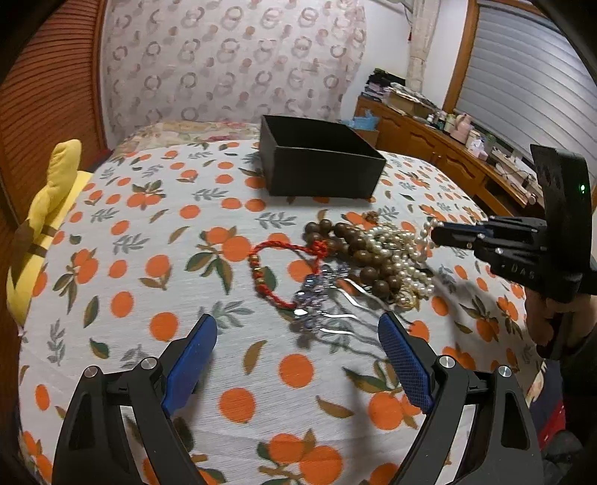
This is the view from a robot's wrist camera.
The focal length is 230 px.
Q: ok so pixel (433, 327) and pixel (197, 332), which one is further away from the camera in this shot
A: pixel (433, 327)
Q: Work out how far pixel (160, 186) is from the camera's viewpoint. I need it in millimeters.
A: 221 millimetres
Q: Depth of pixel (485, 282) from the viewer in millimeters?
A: 209 millimetres
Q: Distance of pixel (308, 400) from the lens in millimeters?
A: 112 millimetres
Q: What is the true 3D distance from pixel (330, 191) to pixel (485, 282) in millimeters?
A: 223 millimetres
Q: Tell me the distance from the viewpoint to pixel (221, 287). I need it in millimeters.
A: 153 millimetres
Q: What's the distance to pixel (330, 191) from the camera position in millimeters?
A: 247 millimetres
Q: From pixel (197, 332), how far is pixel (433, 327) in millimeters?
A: 172 millimetres
